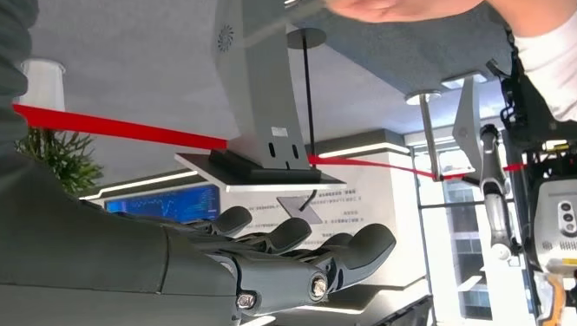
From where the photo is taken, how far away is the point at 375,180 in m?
5.274

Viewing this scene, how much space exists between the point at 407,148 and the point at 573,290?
14.076ft

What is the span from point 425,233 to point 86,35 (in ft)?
17.077

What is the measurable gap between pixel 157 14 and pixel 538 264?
7.234 feet

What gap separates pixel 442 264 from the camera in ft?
18.329

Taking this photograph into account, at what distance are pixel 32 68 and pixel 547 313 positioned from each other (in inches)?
123.43

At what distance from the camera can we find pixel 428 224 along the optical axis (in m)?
5.765

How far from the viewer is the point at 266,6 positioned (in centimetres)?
130.4

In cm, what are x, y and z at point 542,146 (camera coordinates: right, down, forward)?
(110.3, -7.0, 164.4)

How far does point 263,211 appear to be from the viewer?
256.86 inches

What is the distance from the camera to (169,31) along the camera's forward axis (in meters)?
2.224

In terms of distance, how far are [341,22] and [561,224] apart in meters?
1.547

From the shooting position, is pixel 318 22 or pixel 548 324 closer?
pixel 548 324

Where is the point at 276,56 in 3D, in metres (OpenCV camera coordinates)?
(-0.044, -0.375, 1.304)

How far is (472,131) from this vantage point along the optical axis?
125.81 inches

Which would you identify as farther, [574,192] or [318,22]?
[318,22]

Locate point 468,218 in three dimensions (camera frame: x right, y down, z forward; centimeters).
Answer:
(261.1, 80.9, 550.9)

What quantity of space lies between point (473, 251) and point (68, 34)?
18.071ft

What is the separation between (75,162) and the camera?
2462 millimetres

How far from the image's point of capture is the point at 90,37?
222.0 cm
